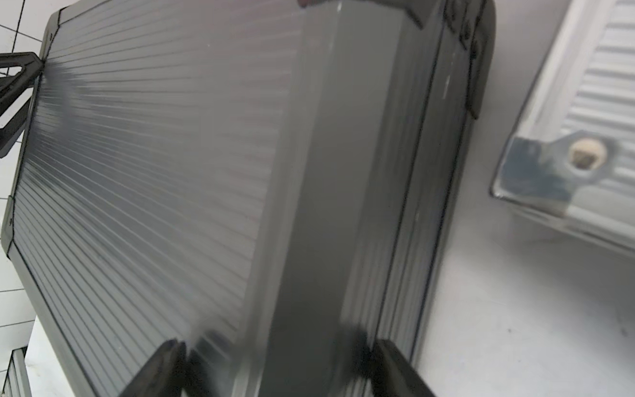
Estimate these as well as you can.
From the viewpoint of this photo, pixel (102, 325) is 0.125 m away.
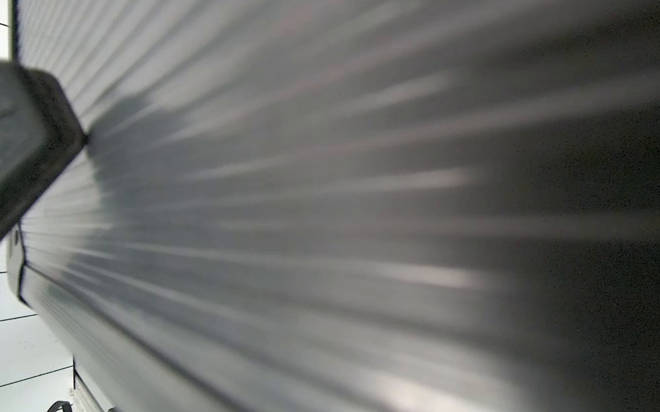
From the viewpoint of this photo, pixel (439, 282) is 0.043 m away.
